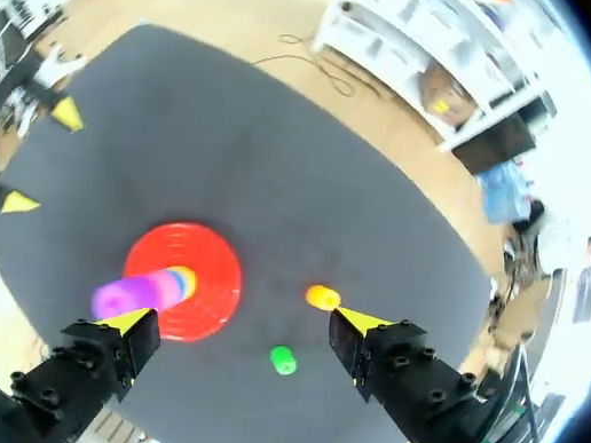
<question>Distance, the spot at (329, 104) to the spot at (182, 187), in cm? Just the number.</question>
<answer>118</answer>
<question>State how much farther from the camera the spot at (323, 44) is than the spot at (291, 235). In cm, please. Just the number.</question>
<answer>90</answer>
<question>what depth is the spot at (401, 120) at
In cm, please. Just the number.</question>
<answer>137</answer>
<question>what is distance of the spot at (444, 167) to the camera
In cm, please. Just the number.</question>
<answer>140</answer>
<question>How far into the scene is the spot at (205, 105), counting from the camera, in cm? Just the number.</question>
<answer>36</answer>
